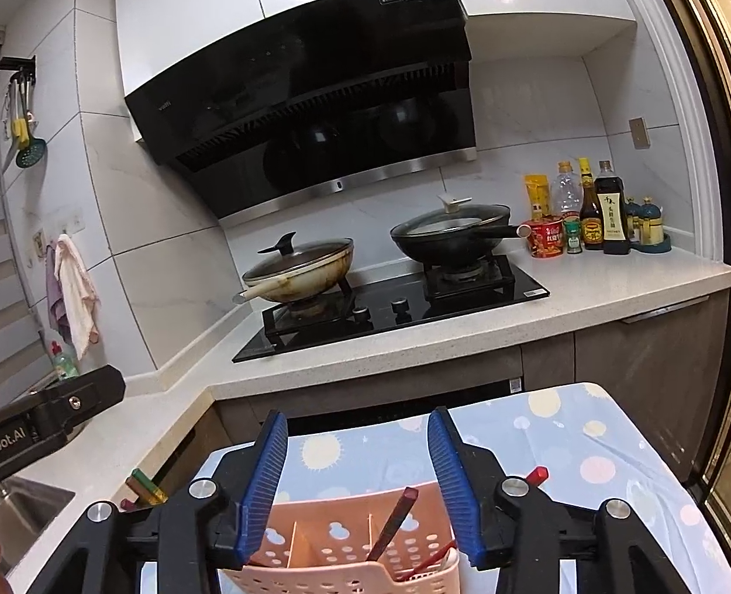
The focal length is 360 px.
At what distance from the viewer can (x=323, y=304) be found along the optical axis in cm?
99.7

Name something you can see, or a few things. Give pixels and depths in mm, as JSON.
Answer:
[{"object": "dark red chopstick", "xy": [393, 524], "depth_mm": 165}, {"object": "basket", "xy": [348, 590], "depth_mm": 192}]

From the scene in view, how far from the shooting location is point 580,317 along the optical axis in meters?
0.613

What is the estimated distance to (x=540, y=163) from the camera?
107.5cm

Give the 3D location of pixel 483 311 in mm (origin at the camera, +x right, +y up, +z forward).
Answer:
(248, -28, 733)

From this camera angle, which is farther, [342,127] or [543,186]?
[543,186]

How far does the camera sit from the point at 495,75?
3.304 feet

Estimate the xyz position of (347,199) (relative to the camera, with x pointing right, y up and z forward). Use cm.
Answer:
(-6.0, 32.5, 117.8)

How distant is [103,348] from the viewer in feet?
2.524

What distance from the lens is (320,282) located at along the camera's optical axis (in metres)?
0.908

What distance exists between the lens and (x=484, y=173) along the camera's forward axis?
1.108 metres

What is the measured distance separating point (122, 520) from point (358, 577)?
0.189m

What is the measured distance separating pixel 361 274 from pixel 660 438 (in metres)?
1.087

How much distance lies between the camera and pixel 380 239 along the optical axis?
1.208 m

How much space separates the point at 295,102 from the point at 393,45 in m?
0.280

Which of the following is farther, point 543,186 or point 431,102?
point 543,186

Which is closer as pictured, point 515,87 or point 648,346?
point 648,346

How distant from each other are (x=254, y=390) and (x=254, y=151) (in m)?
0.704
